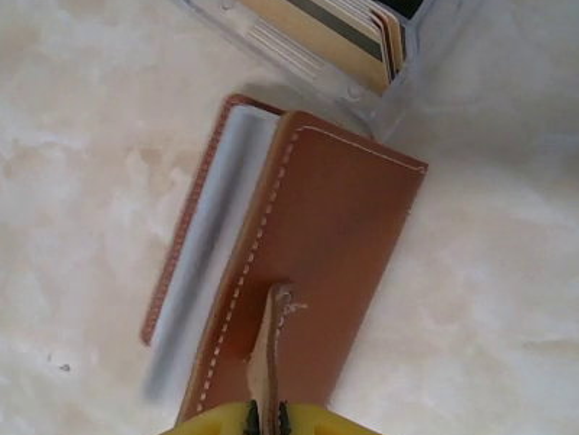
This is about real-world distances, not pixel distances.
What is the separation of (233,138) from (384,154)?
0.239 feet

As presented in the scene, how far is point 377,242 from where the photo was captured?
0.17m

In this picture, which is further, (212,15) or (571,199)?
(212,15)

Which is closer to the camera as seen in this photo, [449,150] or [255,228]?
[255,228]

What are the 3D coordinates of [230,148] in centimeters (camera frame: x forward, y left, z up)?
(21.4, 2.2, 2.6)

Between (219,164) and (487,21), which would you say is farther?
(219,164)

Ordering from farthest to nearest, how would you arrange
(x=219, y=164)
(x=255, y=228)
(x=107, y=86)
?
(x=107, y=86), (x=219, y=164), (x=255, y=228)

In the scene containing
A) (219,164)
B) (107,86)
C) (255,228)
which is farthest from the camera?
(107,86)

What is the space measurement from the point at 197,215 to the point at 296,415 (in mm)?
145

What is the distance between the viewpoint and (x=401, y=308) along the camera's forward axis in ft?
0.65

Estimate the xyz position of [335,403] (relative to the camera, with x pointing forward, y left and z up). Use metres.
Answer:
(0.207, -0.016, -0.067)

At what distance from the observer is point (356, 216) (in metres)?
0.16

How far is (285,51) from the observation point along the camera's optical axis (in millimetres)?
210

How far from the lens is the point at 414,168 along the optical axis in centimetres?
18.1

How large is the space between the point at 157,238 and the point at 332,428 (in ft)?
0.53

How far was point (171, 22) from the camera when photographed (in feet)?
0.74

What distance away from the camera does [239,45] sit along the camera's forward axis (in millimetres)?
216

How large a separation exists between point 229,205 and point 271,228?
8.7 cm

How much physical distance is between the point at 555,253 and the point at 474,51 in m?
0.07

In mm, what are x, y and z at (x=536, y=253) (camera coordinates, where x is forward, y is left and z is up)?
(183, -78, -11)

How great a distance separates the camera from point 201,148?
0.728 ft

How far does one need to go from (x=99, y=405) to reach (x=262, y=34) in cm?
16.8

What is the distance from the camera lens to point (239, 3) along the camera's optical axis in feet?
0.71
